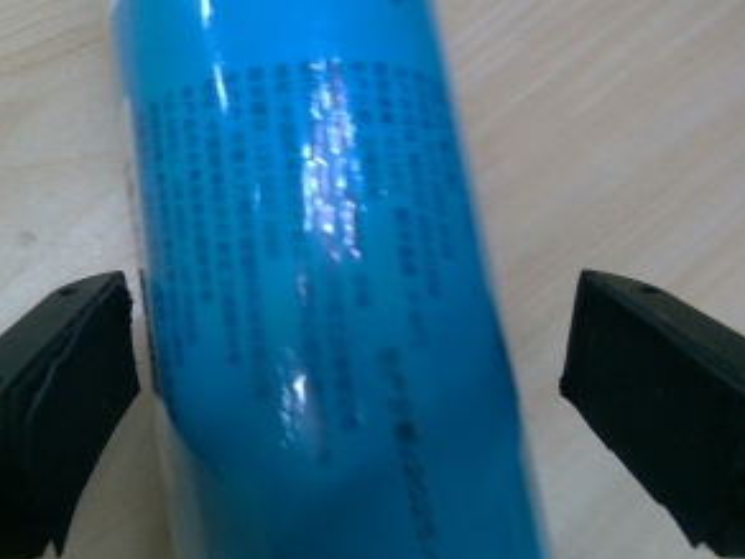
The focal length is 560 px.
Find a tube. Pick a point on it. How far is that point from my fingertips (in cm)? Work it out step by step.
Where the fingertips would meet: at (343, 302), depth ≈ 11.4 cm
Tube: at (317, 243), depth ≈ 6.9 cm
Ahead = object depth - fingertip depth = 6.9 - 11.4 = -4.5 cm
Right of the fingertips ≈ -0.7 cm
Down from the fingertips ≈ -1.0 cm
Distance = √(ahead² + right² + down²) = √((-4.5)² + (-0.7)² + (-1.0)²) = 4.7 cm
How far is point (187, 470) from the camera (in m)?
0.07
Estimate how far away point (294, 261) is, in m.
0.07
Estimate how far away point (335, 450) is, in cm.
6.6
